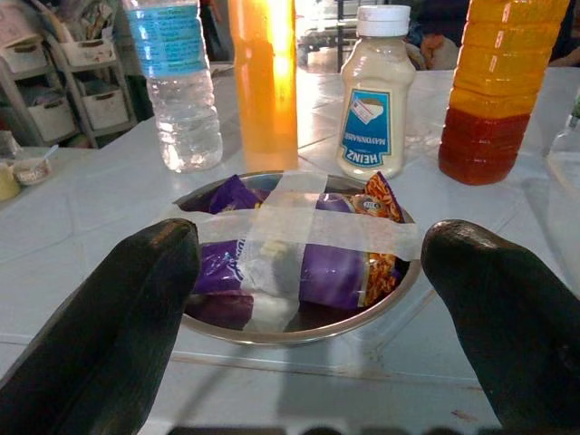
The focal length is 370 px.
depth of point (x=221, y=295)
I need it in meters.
0.208 meters.
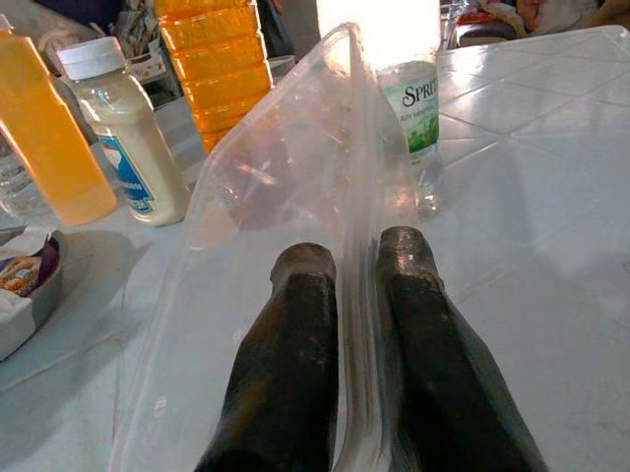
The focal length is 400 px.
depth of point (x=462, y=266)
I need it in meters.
0.197 meters.
